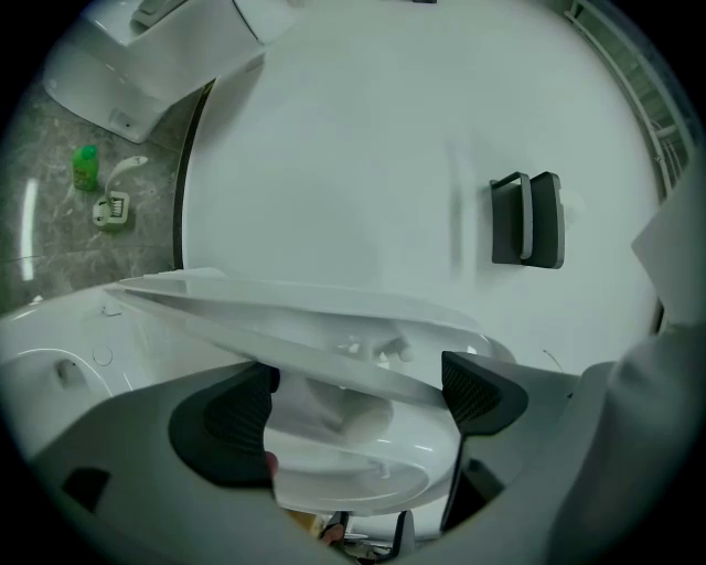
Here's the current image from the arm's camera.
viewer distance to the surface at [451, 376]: 74 mm
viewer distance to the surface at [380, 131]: 273 mm
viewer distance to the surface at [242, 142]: 336 mm
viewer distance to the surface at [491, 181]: 247 mm
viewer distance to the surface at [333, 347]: 148 mm
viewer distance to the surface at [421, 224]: 286 mm
